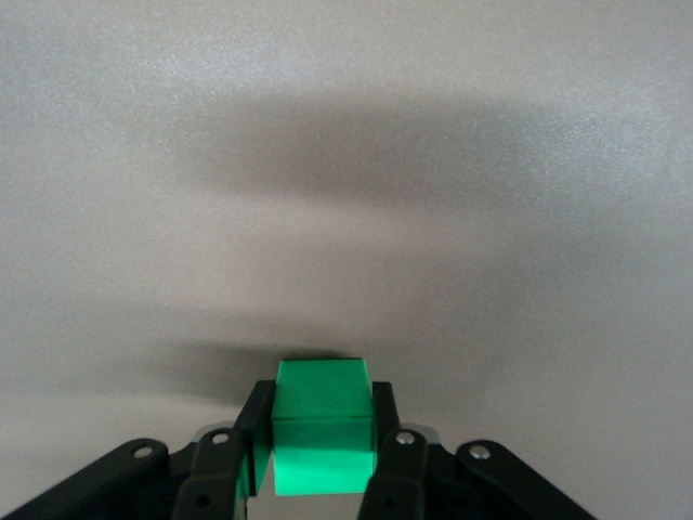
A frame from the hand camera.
### the depth at the green cube located at 322,426 (cm)?
13.5 centimetres.

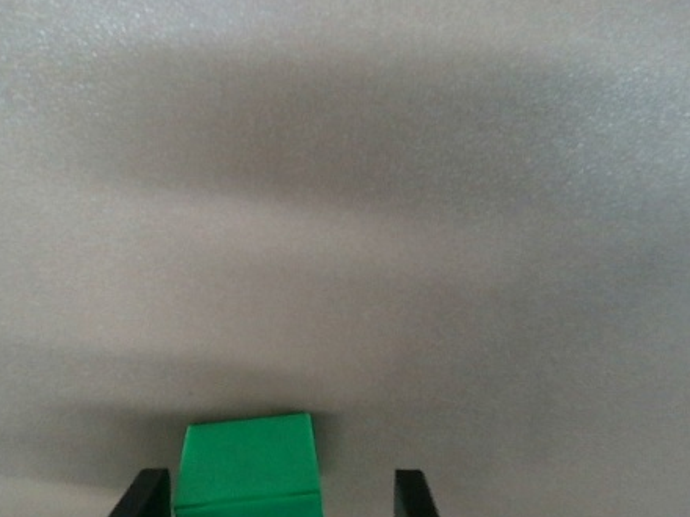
### the depth at the green cube located at 250,514 (cm)?
13.1 centimetres.

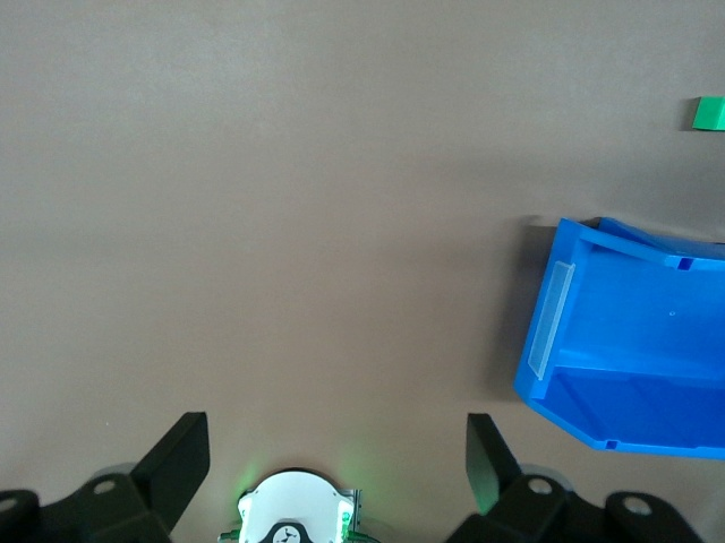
### the depth at the green cube located at 708,111 (cm)?
48.6 centimetres.

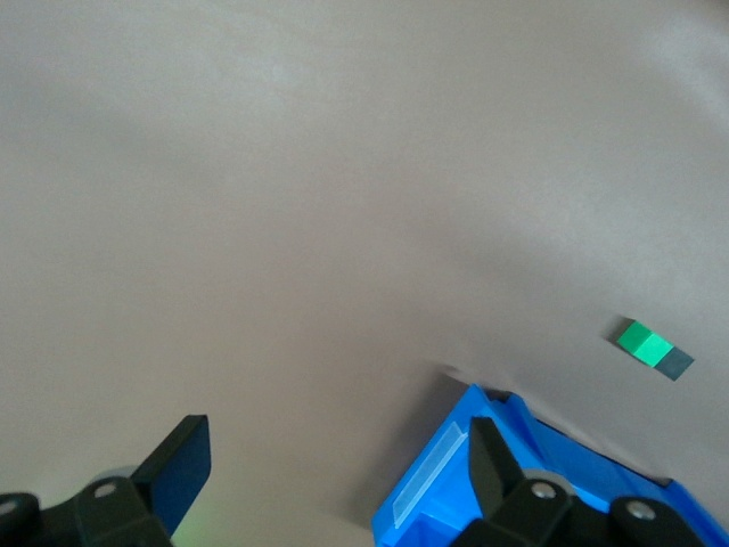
### the depth at the spot at 652,31 (cm)?
43.6 centimetres.

